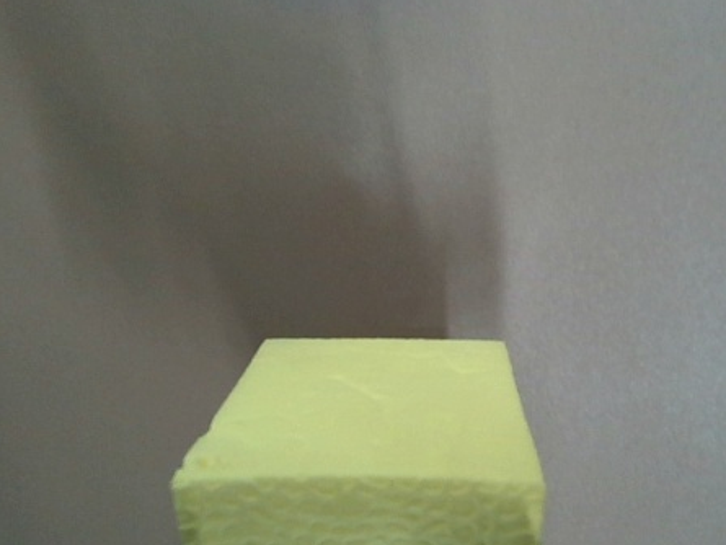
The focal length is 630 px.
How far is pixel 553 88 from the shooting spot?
190 millimetres

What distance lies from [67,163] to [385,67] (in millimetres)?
117

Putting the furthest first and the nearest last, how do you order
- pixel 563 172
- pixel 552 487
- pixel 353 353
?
pixel 552 487
pixel 563 172
pixel 353 353

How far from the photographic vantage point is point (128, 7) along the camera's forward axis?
0.215 m

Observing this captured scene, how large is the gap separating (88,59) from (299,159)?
0.079 meters

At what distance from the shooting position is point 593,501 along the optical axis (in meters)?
0.212

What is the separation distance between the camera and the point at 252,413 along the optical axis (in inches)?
4.69

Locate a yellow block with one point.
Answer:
(366, 505)

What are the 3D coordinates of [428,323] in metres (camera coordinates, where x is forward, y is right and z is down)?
(0.213, 0.022, 0.017)

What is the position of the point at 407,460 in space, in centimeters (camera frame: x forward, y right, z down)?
(10.2, 0.7, 3.1)

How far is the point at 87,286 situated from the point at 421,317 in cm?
12.4

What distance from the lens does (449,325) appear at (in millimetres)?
212

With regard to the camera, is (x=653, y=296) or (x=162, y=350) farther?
(x=162, y=350)

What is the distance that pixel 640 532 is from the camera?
0.210 meters

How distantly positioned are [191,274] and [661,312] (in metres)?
0.160

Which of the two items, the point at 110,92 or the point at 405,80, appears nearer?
the point at 405,80

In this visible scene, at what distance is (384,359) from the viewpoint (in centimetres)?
14.1

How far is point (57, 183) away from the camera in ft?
0.768
